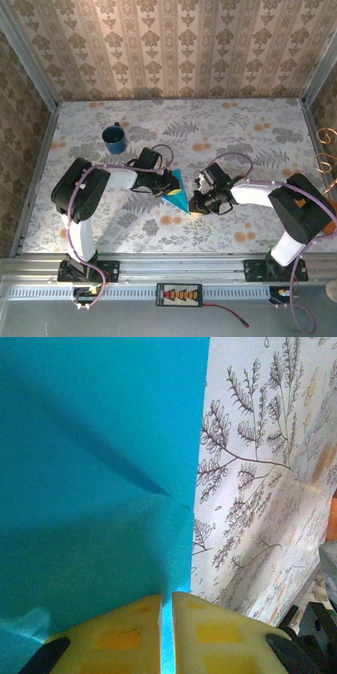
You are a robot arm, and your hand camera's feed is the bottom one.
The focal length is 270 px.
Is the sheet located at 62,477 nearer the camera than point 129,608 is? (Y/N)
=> Y.
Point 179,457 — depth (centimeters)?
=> 7.4 centimeters.
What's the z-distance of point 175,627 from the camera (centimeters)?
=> 6.9 centimeters.
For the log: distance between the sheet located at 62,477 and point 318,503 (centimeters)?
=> 31.2 centimeters.
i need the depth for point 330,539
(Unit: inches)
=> 19.4 inches.
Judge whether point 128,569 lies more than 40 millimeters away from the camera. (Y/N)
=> Y.
